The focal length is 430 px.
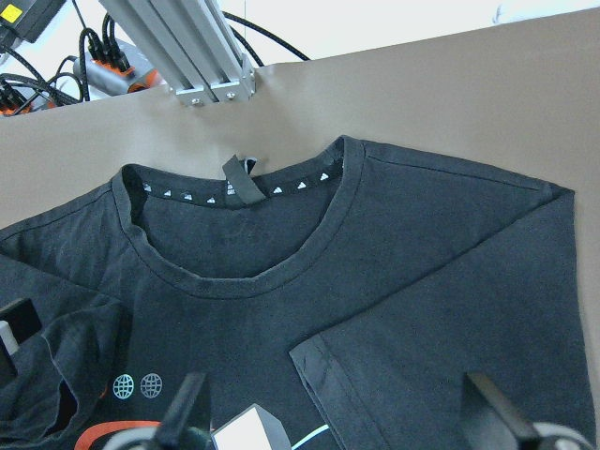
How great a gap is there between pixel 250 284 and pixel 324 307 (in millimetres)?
57

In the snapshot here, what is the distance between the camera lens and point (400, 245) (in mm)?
306

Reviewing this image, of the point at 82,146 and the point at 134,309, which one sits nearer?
the point at 134,309

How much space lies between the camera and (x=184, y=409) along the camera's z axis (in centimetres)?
11.3

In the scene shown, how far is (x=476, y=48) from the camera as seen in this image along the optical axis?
0.330 meters

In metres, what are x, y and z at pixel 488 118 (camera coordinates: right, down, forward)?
(0.138, -0.077, 0.319)

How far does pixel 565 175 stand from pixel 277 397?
25.0cm

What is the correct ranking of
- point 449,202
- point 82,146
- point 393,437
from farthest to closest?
point 82,146 > point 449,202 > point 393,437

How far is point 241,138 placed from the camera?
1.202 ft

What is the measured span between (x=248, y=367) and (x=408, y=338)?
0.368 ft

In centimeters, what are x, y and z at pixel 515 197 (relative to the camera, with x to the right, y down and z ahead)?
(14.8, -1.8, 29.9)

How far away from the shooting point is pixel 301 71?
0.365 meters

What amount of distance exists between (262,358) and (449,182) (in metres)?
0.183

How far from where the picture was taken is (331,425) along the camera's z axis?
28.3 centimetres

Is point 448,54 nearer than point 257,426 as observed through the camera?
No

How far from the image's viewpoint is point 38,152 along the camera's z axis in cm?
40.5

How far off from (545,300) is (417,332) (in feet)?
0.274

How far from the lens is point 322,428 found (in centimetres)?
28.5

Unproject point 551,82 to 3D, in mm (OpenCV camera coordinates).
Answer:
(181, -102, 313)

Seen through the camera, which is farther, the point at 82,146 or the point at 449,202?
the point at 82,146

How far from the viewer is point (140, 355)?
0.327 metres

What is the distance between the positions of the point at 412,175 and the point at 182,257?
0.187 m

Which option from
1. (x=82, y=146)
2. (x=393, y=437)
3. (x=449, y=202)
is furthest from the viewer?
(x=82, y=146)
